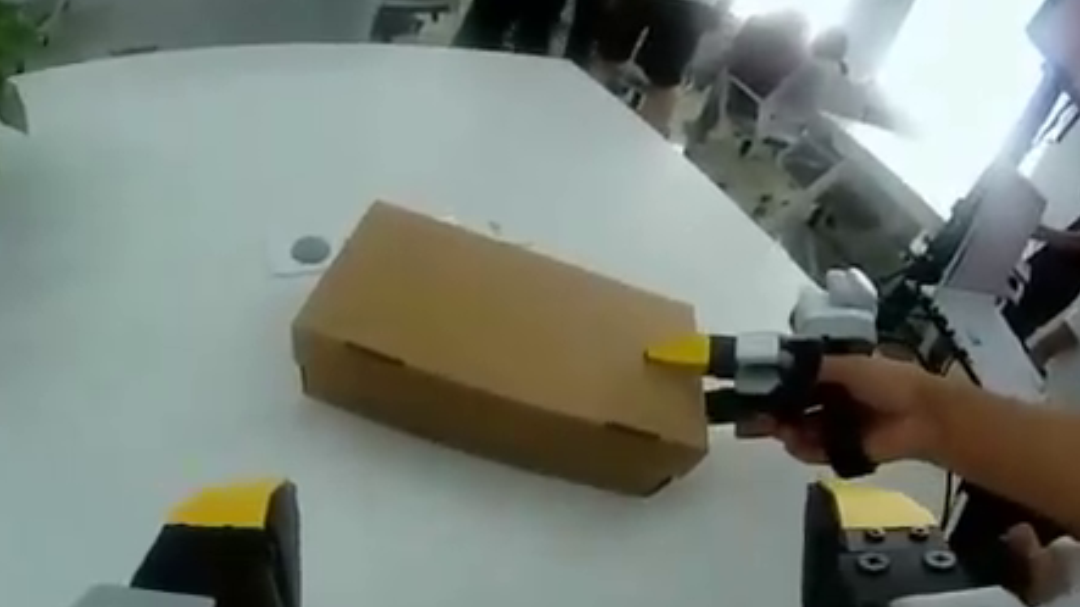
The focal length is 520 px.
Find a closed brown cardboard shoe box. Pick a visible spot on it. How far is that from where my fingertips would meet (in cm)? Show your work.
Where the fingertips would meet: at (530, 465), depth: about 12.4 cm
Closed brown cardboard shoe box: at (491, 344), depth: about 35.3 cm
Forward = object depth - fingertip depth = 35.3 - 12.4 = 22.9 cm
Right of the fingertips: about -3.1 cm
Down from the fingertips: about 0.4 cm
Distance = sqrt(forward^2 + right^2 + down^2) = sqrt(22.9^2 + (-3.1)^2 + 0.4^2) = 23.1 cm
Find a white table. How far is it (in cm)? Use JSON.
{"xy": [101, 235], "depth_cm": 39.3}
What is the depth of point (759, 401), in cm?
36.6
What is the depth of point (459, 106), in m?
0.82
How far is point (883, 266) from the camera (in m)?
2.14
